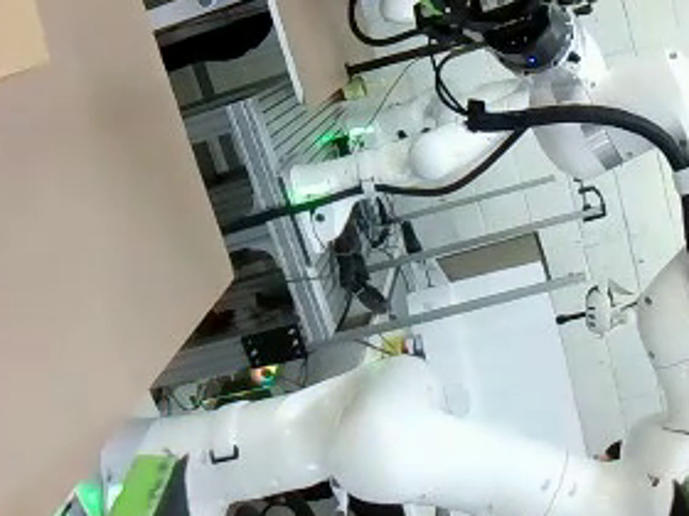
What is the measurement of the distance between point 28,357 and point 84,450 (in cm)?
10.4

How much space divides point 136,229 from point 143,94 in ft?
0.61

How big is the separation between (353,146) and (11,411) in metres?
1.82

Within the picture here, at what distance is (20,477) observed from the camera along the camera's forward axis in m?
0.65

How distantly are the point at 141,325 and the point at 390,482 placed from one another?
299 mm

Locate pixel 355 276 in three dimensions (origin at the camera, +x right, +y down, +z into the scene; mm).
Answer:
(28, 47, 2255)

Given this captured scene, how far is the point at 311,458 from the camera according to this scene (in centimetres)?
94.7

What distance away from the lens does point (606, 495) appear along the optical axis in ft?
2.81

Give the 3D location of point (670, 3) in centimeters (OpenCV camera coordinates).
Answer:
(124.3, -97.8, 317.0)

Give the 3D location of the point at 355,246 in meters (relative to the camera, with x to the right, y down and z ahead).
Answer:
(0.028, -0.028, 2.252)

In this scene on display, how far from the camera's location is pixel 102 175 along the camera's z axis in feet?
2.93

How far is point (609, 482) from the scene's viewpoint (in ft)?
2.83

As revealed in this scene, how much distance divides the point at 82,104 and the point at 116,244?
150mm

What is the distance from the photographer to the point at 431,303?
2.17m

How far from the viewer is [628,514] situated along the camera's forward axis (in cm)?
84.9

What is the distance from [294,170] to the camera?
203.4 centimetres

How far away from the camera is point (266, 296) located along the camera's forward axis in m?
2.28
